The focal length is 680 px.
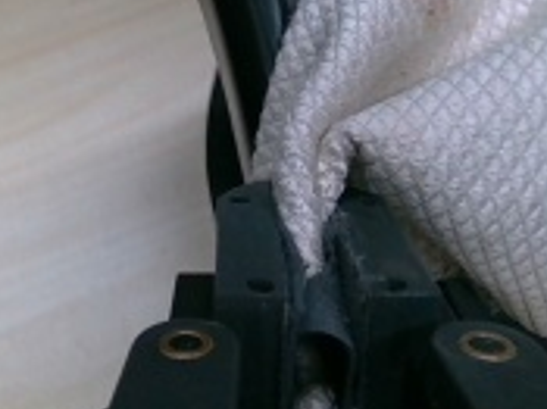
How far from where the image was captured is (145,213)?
266 mm

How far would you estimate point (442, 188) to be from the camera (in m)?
0.101

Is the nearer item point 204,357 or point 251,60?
point 204,357

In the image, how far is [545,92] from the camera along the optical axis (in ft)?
0.333

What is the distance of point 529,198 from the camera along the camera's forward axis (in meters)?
0.102

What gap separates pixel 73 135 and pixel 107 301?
7.3 centimetres

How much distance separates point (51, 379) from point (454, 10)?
0.634 ft

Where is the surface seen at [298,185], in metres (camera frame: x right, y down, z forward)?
(0.003, -0.003, 0.099)

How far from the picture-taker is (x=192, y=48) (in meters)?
0.296

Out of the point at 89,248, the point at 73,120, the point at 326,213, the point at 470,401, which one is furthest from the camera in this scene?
the point at 73,120

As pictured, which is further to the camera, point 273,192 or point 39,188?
point 39,188

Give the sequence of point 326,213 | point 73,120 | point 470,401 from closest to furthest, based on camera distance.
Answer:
point 470,401, point 326,213, point 73,120

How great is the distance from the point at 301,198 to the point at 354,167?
12 millimetres

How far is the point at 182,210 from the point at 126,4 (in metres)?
0.105

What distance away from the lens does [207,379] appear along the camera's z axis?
0.065 m

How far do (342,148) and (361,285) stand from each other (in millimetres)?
27

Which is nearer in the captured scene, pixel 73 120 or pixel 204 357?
pixel 204 357

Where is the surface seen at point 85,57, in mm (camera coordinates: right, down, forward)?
(-83, -64, 292)

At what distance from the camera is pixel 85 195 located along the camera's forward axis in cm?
26.8

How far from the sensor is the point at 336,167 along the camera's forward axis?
0.336 ft

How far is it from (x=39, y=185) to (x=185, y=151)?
0.200 feet

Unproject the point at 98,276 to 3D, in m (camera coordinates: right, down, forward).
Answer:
(-0.067, 0.027, 0.255)

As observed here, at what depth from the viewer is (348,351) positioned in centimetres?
8.2
